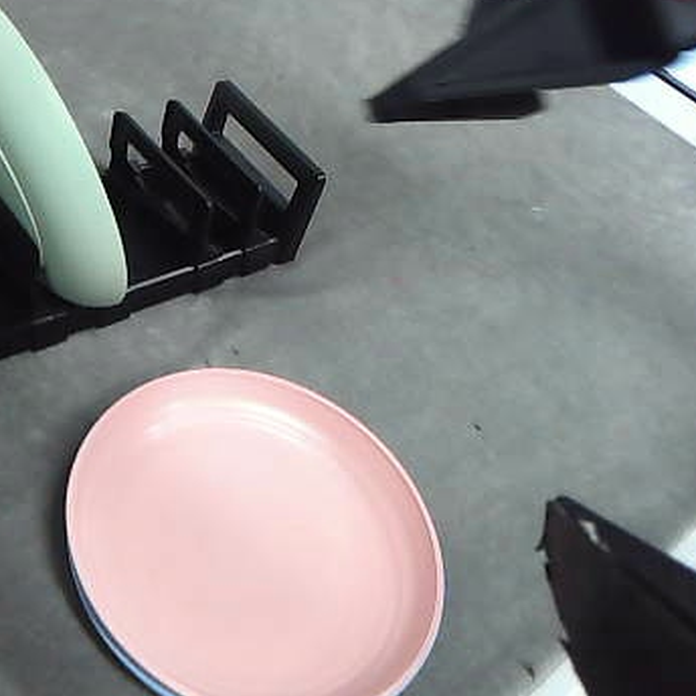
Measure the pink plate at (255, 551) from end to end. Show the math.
Actual span ≈ 20.0 cm
Edges: (112, 407), (398, 693)
Span in the image = sqrt((398 - 112)^2 + (693 - 407)^2) = 404 px
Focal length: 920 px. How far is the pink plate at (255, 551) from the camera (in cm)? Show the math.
Depth = focal length * actual span / span in the image = 920 * 20.0 / 404 = 45.5 cm
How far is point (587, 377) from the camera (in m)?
0.662
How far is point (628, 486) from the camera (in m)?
0.598
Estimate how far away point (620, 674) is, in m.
0.102
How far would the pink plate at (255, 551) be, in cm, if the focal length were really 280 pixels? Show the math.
Depth = focal length * actual span / span in the image = 280 * 20.0 / 404 = 13.9 cm
